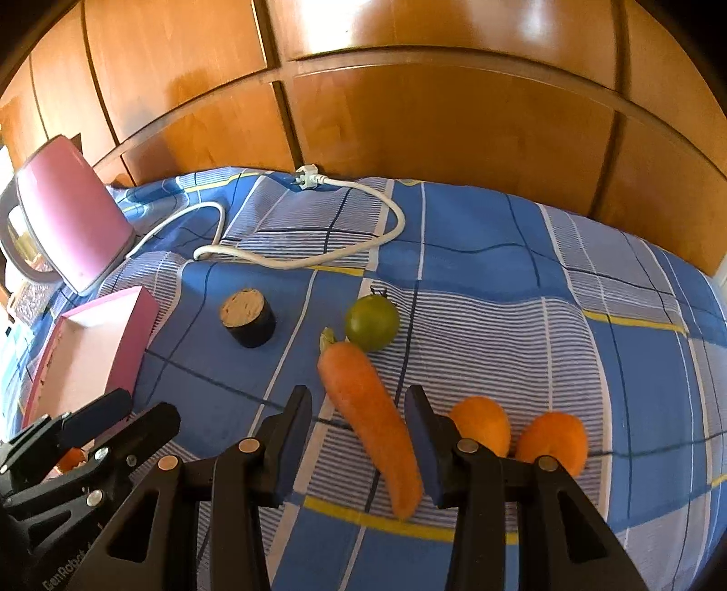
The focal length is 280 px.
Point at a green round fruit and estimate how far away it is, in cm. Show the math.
Pixel: (372, 318)
Endpoints: (346, 333), (398, 312)
Apparent size = sqrt((398 - 346)**2 + (333 - 312)**2) = 56 px
Real size ~ 3.2 cm
Depth = focal length * real size / apparent size = 280 * 3.2 / 56 = 16.0 cm
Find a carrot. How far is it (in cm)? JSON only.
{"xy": [352, 382], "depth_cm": 13.5}
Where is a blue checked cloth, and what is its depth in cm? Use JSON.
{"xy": [536, 308], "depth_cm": 16.5}
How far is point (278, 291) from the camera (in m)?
0.200
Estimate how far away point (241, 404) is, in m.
0.157
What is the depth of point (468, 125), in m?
0.228
